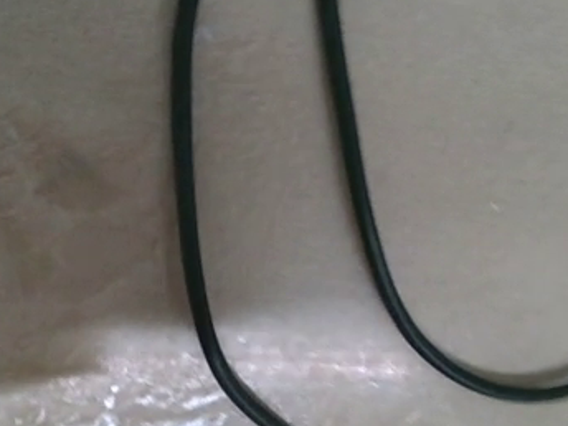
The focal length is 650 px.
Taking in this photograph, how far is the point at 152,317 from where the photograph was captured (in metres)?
0.109

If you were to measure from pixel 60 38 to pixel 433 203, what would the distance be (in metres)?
0.070

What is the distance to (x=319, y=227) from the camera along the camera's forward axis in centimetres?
11.4

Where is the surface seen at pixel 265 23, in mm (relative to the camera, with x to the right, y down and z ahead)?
(-3, -29, 101)

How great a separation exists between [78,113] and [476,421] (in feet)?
0.336

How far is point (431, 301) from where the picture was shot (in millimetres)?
126

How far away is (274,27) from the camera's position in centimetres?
10.2

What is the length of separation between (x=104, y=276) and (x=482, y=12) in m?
0.077

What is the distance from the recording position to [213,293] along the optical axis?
111 mm

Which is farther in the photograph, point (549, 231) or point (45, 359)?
point (549, 231)

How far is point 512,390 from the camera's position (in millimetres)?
138

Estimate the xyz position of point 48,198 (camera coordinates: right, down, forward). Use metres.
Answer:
(-0.037, -0.002, 0.098)

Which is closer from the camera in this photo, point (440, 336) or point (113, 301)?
point (113, 301)

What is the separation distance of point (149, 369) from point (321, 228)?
3.9 cm

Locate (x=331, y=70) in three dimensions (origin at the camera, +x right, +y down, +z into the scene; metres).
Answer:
(0.007, -0.023, 0.106)

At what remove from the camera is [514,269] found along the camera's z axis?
0.130 meters

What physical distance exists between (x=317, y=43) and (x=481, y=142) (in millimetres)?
36

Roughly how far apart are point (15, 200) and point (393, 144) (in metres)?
0.064

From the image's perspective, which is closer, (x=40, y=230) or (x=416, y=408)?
(x=40, y=230)

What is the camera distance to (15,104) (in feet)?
0.303

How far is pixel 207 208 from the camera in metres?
0.107
